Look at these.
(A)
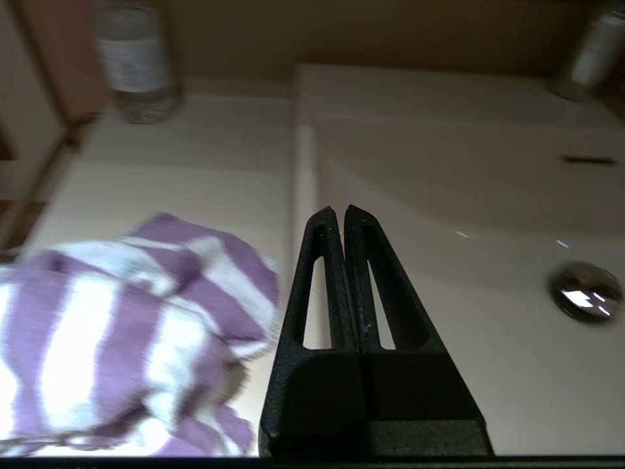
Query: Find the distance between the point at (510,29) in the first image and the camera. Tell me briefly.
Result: Estimated at 47.5 cm.
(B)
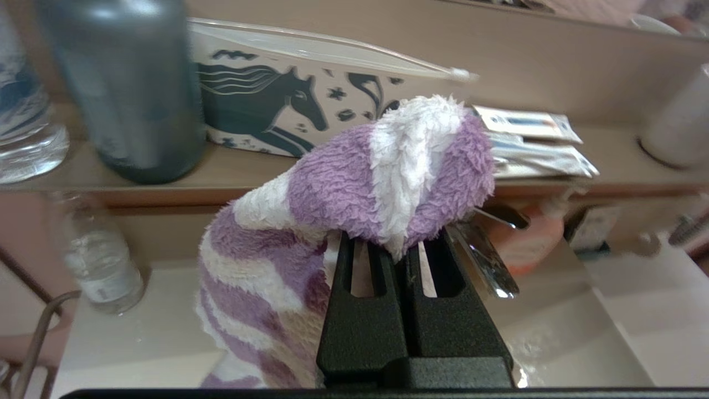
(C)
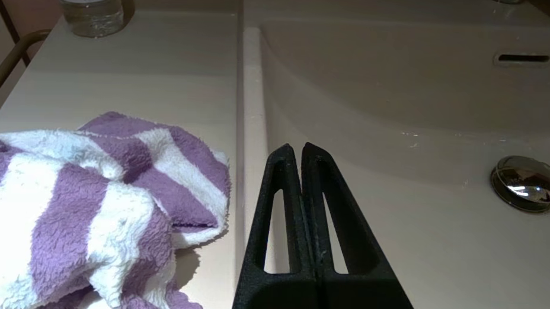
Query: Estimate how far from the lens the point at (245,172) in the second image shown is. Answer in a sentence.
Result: The camera is 28.1 cm from the point at (245,172) in the second image shown.
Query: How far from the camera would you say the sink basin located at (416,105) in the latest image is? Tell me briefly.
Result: Estimated at 44.8 cm.
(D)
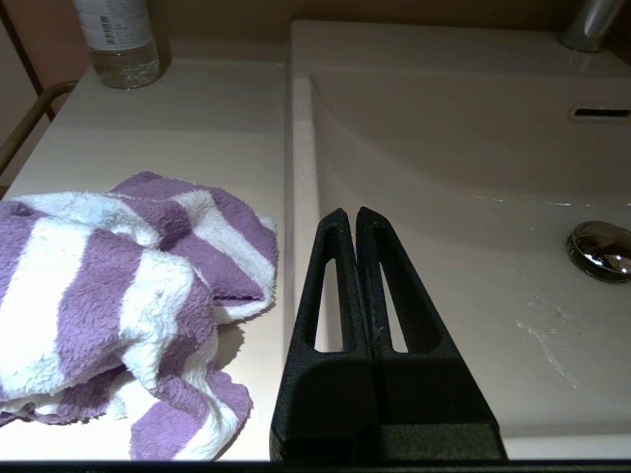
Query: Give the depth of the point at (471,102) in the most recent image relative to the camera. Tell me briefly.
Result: Depth: 41.5 cm.
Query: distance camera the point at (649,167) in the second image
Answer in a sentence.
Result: The point at (649,167) in the second image sits about 42.1 cm away.
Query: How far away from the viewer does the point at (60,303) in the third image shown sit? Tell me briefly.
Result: Close to 19.3 cm.
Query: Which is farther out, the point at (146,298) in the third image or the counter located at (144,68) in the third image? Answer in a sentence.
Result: The counter located at (144,68) in the third image is deeper.
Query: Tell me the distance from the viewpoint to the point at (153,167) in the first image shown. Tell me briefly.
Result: Maybe 41.7 cm.
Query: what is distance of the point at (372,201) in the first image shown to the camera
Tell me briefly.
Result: Roughly 44.4 cm from the viewpoint.
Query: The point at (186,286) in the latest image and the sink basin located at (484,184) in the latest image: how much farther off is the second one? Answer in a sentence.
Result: The sink basin located at (484,184) in the latest image sits 25.2 cm further back.
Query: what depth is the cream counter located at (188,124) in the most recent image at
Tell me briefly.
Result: 40.3 cm or so.
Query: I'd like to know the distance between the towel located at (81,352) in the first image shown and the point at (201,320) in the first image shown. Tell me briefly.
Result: Somewhere around 5.9 cm.
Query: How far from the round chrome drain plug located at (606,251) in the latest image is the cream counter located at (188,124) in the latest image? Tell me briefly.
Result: Around 39.3 cm, point to point.
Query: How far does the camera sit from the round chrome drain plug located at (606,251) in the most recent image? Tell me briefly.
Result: About 37.3 cm from the camera.
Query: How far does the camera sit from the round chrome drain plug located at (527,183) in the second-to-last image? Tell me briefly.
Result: Estimated at 38.1 cm.
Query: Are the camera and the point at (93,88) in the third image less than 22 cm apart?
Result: No
